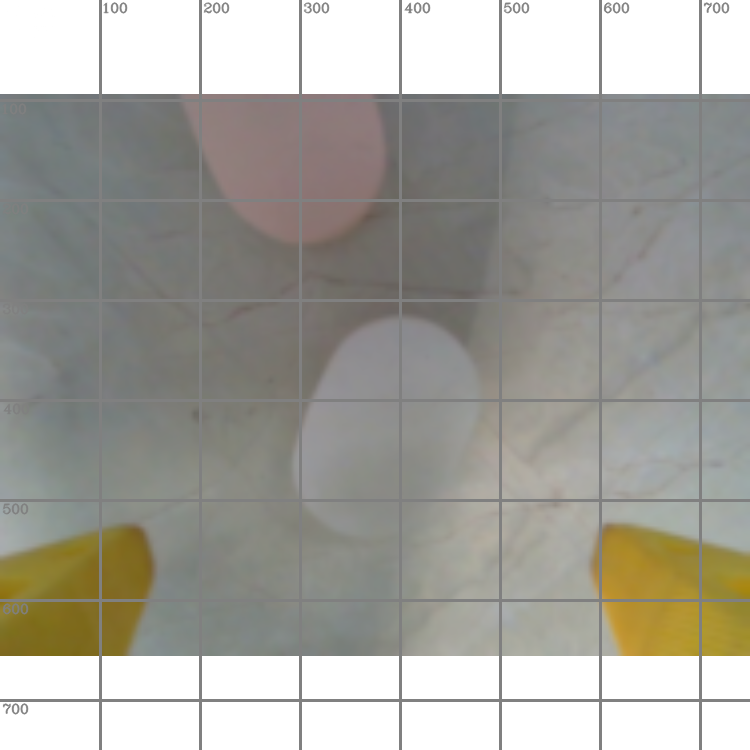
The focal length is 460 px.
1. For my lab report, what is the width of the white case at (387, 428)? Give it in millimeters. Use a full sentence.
Side to side, the width of the white case at (387, 428) is about 46 mm.
